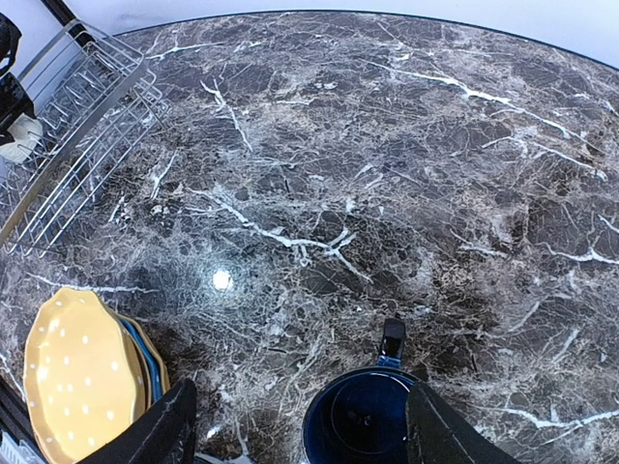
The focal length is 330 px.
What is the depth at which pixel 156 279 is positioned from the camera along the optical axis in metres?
0.336

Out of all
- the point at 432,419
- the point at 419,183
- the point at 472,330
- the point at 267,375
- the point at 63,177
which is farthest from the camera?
the point at 63,177

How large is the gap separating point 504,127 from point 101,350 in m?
0.471

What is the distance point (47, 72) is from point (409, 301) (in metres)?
0.891

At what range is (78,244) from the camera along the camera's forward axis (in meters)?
0.382

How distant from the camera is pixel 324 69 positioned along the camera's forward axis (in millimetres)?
390

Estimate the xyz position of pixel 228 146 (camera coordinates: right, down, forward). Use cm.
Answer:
(-8.5, -10.2, 37.6)

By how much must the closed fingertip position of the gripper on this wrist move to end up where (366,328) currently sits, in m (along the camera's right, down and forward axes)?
(0.056, 0.031, 0.182)

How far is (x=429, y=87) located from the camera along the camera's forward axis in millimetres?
349

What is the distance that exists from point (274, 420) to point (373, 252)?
0.580 ft

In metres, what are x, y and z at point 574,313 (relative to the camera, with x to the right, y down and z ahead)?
(0.259, 0.076, 0.232)

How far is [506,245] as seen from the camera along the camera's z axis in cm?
27.1

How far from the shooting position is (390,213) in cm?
30.7

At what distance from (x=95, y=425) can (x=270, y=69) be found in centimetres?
46.3

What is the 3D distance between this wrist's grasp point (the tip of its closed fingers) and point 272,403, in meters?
0.203

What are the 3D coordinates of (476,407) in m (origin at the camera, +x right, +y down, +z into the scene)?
(0.150, 0.149, 0.229)

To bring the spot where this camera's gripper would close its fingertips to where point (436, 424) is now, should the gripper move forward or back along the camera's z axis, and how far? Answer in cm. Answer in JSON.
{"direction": "back", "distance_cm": 2.5}

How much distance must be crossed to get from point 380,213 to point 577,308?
0.222 meters

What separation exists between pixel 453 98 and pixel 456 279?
213 mm

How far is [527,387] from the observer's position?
223 mm

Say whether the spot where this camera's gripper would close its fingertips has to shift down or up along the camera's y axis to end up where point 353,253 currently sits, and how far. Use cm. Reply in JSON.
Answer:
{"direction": "up", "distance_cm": 3.3}

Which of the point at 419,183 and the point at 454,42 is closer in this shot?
the point at 419,183

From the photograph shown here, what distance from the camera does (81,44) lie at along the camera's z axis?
616 millimetres

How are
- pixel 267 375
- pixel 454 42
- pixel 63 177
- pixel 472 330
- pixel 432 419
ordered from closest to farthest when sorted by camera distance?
pixel 432 419
pixel 472 330
pixel 267 375
pixel 454 42
pixel 63 177

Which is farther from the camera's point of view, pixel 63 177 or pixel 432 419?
pixel 63 177

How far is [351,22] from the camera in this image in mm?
417
